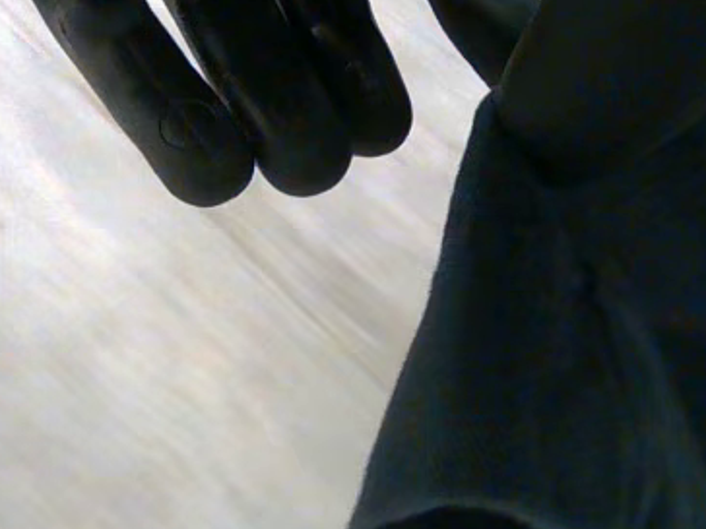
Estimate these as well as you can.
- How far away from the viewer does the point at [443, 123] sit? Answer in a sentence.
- I'd estimate 57.0 cm.
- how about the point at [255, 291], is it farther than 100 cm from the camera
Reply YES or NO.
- NO.
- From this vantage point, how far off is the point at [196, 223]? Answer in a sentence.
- That's 56.7 cm.
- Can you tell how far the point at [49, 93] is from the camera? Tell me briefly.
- Roughly 56.9 cm from the viewpoint.
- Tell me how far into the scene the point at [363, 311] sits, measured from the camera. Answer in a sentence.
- The camera is 55.8 cm from the point at [363, 311].
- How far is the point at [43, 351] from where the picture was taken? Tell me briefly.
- 55.7 cm or so.
